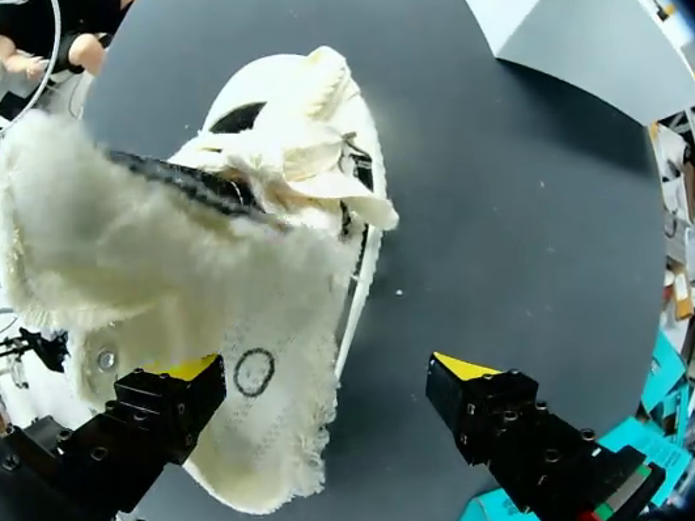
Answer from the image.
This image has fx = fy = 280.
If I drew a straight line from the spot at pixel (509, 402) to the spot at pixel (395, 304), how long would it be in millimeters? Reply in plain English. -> That's roughly 96 mm.
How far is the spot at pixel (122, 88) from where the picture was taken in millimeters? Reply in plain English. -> 146 mm from the camera.
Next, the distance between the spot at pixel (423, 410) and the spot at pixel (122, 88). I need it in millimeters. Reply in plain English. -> That's roughly 354 mm.
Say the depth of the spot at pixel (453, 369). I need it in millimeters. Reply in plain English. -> I'd say 92 mm.
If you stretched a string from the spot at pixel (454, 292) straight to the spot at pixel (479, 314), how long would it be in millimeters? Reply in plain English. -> Approximately 24 mm.
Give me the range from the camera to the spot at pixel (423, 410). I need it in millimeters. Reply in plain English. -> I'd estimate 158 mm.
